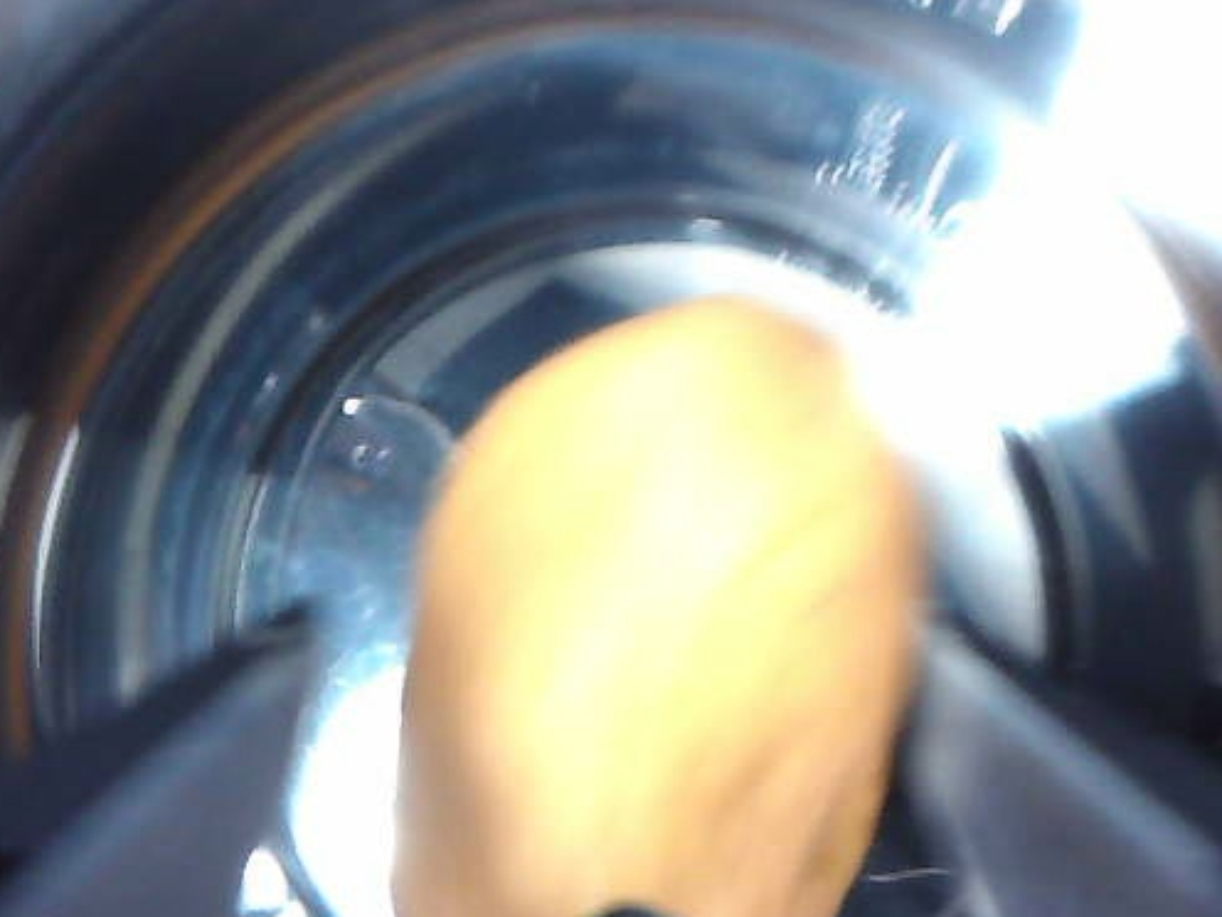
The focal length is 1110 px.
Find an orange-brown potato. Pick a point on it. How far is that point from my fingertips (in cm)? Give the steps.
Where the fingertips would meet: at (612, 622), depth ≈ 13.4 cm
Orange-brown potato: at (666, 563), depth ≈ 10.5 cm
Ahead = object depth - fingertip depth = 10.5 - 13.4 = -2.9 cm
Right of the fingertips ≈ 0.5 cm
Down from the fingertips ≈ -1.1 cm
Distance = sqrt(ahead^2 + right^2 + down^2) = sqrt((-2.9)^2 + 0.5^2 + (-1.1)^2) = 3.1 cm
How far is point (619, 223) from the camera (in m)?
0.177
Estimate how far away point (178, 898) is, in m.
0.097
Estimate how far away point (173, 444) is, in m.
0.172
